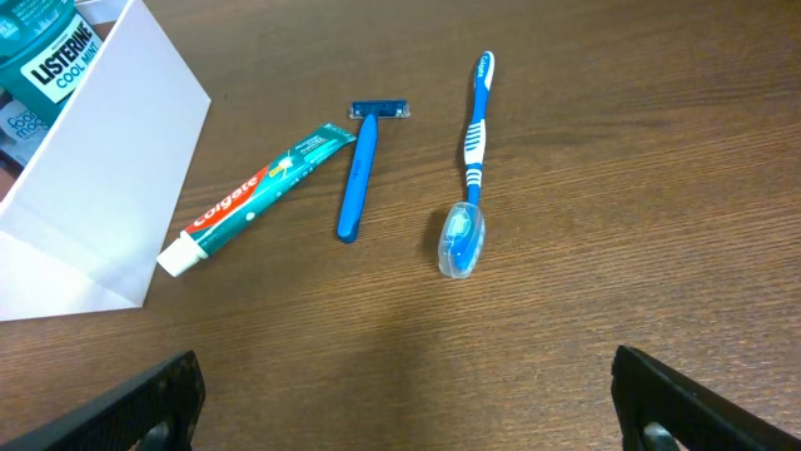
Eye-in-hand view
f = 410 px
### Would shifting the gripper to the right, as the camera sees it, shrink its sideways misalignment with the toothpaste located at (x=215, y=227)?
no

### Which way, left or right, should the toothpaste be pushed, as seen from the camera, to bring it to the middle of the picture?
right

